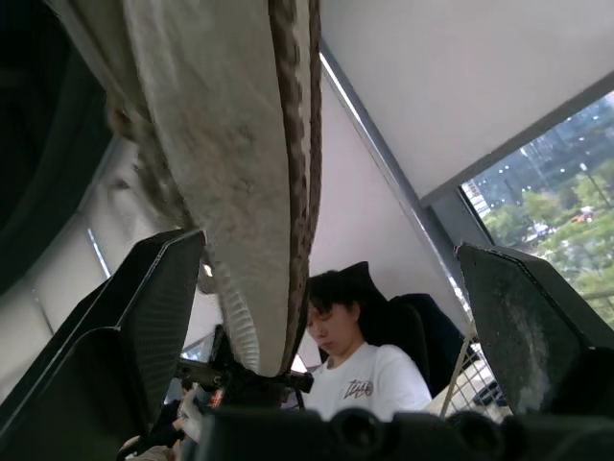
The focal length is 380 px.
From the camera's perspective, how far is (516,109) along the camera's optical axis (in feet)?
2.889

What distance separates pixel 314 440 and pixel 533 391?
0.163 ft

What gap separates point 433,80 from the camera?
38.85 inches

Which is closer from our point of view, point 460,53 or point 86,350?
point 86,350

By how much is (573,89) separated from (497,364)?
95.2 cm

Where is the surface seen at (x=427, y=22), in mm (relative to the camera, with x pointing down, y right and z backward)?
(-527, 303, -948)

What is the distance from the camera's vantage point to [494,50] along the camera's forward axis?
2.849 ft

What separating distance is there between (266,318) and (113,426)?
7.3 centimetres

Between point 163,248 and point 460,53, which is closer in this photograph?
point 163,248

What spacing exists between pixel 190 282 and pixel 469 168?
1.028 m

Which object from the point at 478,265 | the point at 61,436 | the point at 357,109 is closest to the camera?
the point at 61,436

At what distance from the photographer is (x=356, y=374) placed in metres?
0.916

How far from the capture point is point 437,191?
3.529 ft

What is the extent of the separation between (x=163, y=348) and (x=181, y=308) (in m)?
0.013

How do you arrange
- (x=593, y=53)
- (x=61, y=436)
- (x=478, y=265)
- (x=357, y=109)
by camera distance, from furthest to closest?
1. (x=357, y=109)
2. (x=593, y=53)
3. (x=478, y=265)
4. (x=61, y=436)

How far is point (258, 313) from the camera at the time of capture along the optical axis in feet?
0.445

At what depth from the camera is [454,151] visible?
3.317 ft

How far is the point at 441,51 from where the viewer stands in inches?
37.30

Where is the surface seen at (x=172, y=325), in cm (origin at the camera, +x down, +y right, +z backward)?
(2.1, -3.0, -8.4)

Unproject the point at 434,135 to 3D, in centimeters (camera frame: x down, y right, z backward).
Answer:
(-26.1, 34.8, -103.6)

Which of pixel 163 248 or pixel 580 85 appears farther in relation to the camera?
pixel 580 85

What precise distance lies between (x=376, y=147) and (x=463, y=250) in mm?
1095

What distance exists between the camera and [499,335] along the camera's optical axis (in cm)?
8.6
